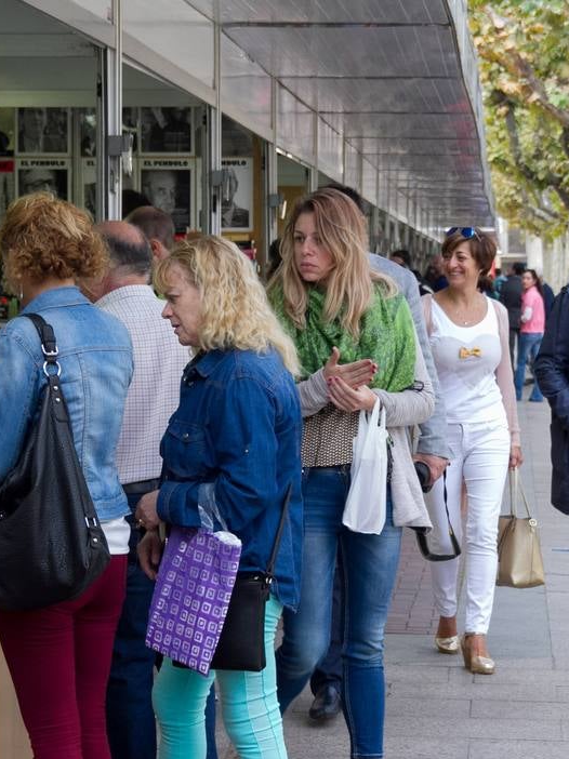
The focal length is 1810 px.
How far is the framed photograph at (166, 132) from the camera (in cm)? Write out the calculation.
Edge pixels: (139, 129), (192, 129)
Physical span ≈ 30.9 cm
Apparent span = 192 − 139 = 53 px
Depth = focal length × physical span ÷ apparent span = 1810 × 30.9 ÷ 53 = 1055.3 cm
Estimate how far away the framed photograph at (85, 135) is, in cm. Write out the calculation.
Edge pixels: (87, 108), (86, 157)
Physical span ≈ 25.5 cm
Apparent span = √((87 − 86)² + (157 − 108)²) = 49 px
Depth = focal length × physical span ÷ apparent span = 1810 × 25.5 ÷ 49 = 941.9 cm
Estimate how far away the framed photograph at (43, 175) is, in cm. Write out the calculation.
Edge pixels: (17, 177), (69, 177)
Physical span ≈ 27.4 cm
Apparent span = 69 − 17 = 52 px
Depth = focal length × physical span ÷ apparent span = 1810 × 27.4 ÷ 52 = 953.7 cm
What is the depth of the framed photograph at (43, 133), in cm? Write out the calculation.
Edge pixels: (17, 130), (68, 130)
Physical span ≈ 27.1 cm
Apparent span = 68 − 17 = 51 px
Depth = focal length × physical span ÷ apparent span = 1810 × 27.1 ÷ 51 = 961.8 cm
